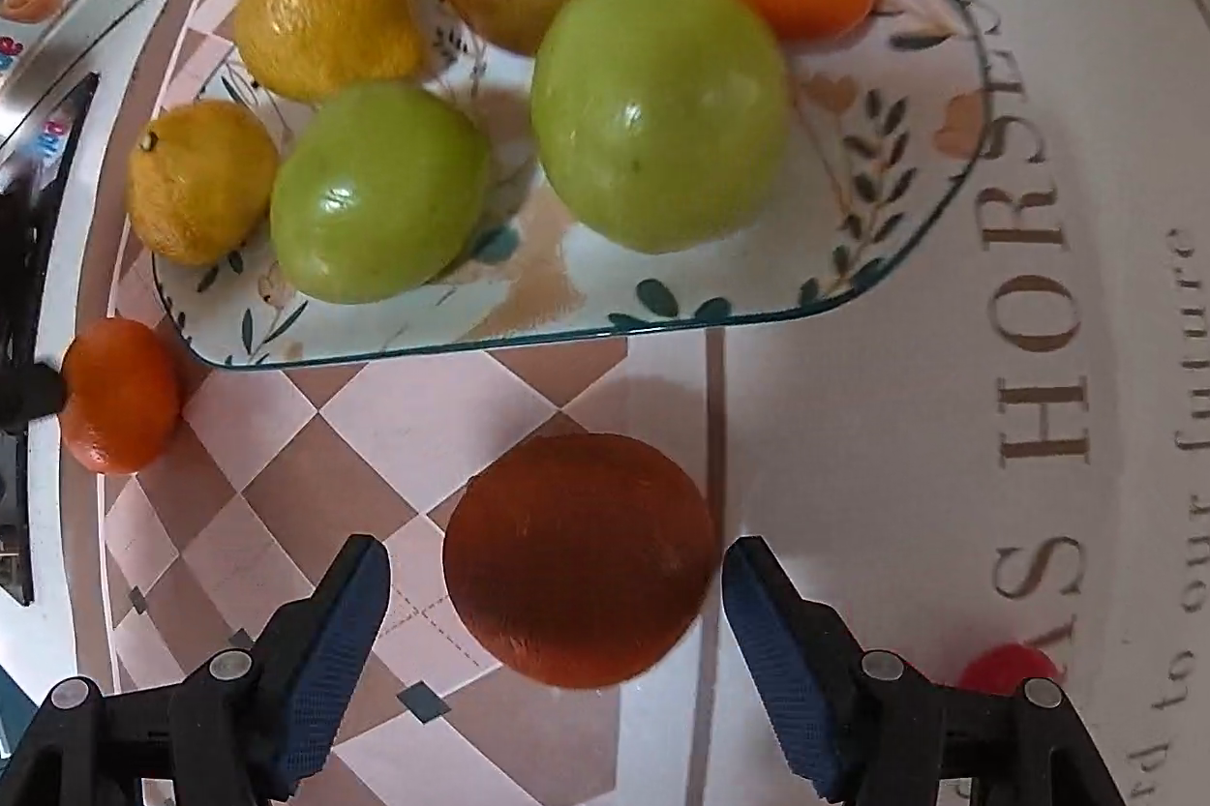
Is the darker orange fruit at (582, 552) skinnier than 0.1 metres? Return JSON. -> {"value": true}
Which horizontal direction does the patterned oval plate at (893, 110) take toward the darker orange fruit at (582, 552) in this image, right or left? Return JSON. -> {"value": "left"}
From the patterned oval plate at (893, 110), which vertical direction in the image leads to the darker orange fruit at (582, 552)? Say up or down. Return JSON. -> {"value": "down"}
